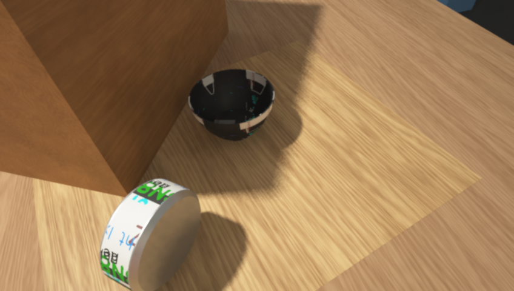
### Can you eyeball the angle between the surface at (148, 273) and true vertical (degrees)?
0

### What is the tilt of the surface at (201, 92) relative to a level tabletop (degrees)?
74

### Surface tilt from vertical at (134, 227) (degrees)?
71

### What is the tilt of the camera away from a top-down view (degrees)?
41

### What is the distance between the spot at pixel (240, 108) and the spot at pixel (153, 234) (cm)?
22.1

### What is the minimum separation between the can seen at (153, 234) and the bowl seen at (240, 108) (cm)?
7.9

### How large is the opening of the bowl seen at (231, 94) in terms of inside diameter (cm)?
9.4

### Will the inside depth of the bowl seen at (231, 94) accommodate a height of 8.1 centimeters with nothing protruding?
No.

